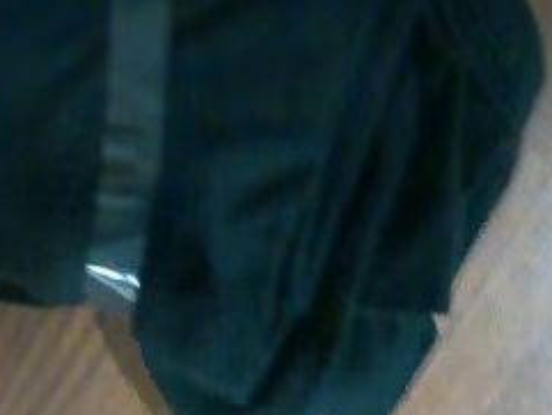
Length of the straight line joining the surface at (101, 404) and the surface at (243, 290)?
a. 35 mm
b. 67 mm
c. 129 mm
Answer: b
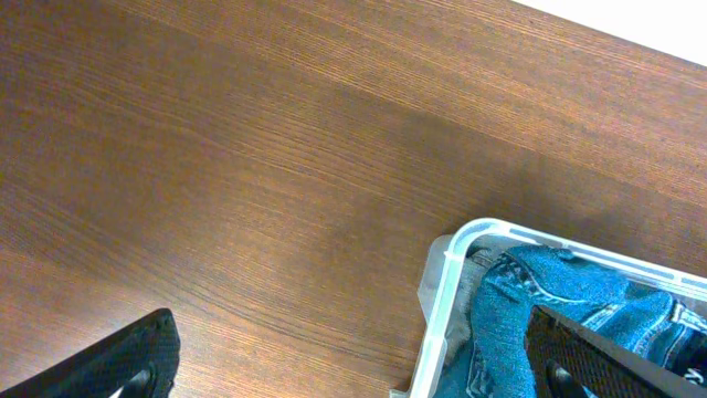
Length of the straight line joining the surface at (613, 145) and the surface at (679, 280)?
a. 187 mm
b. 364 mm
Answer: a
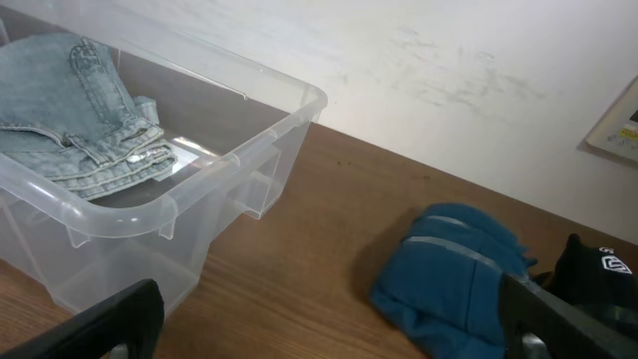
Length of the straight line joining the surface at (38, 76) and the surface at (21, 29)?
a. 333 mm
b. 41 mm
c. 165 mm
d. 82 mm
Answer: d
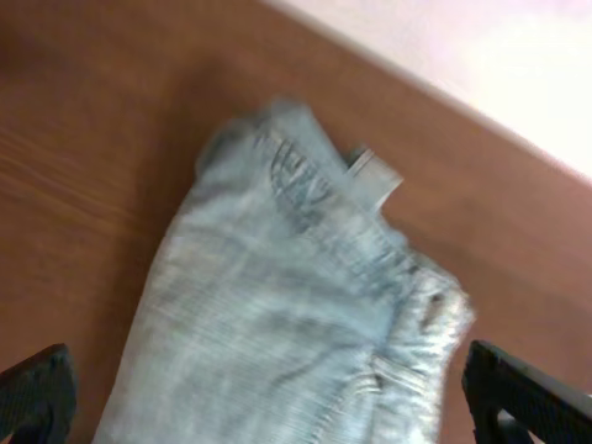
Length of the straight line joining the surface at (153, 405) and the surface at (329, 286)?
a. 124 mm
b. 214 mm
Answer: a
